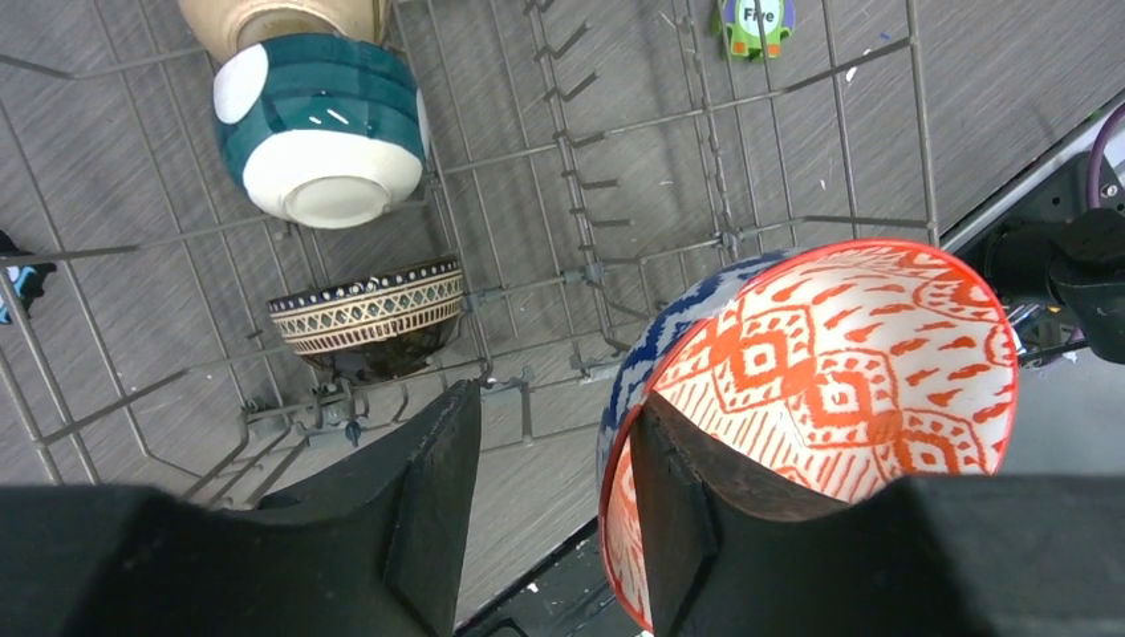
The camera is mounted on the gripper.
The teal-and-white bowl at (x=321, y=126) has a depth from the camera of 273 millimeters.
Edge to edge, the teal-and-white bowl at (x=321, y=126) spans 103 millimeters.
